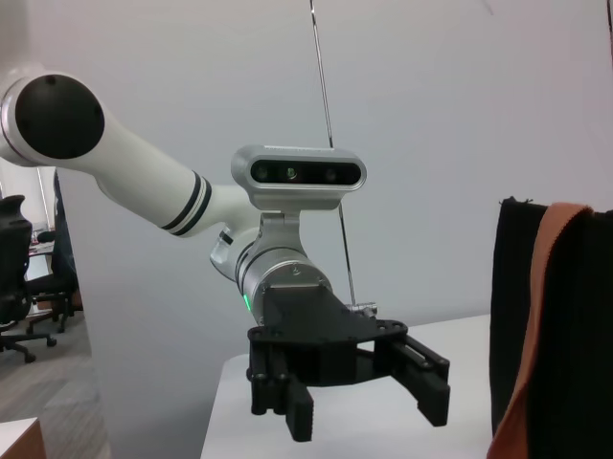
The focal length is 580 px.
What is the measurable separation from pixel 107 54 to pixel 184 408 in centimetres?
51.9

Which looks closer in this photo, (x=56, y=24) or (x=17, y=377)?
(x=56, y=24)

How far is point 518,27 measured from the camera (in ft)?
2.676

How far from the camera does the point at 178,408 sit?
86.5 centimetres

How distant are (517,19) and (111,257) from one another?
665 mm

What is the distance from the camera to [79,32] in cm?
79.9

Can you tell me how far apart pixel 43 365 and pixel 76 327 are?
0.991m

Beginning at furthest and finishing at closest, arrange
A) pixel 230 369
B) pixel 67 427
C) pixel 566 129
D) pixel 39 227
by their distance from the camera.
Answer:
1. pixel 39 227
2. pixel 67 427
3. pixel 566 129
4. pixel 230 369

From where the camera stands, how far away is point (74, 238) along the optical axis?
2.736 feet

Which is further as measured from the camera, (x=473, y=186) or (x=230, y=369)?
(x=473, y=186)

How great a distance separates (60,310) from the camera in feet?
16.201

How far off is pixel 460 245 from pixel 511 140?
167 mm

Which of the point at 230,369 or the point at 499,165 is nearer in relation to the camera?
the point at 230,369

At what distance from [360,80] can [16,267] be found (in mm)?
4150

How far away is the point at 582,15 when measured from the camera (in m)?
0.817

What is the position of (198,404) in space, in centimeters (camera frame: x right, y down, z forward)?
(-16.9, 25.7, 86.4)

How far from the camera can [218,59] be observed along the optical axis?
0.812m

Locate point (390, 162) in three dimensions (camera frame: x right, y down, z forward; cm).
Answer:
(11.1, -9.9, 83.2)

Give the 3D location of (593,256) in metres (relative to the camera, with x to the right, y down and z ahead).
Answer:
(0.138, 0.013, 0.288)

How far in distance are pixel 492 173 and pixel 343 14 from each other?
30.8 centimetres

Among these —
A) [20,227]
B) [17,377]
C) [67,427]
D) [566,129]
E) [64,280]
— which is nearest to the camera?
[566,129]

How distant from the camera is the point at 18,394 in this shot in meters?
3.224

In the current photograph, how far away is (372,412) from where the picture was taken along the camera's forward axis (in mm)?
557
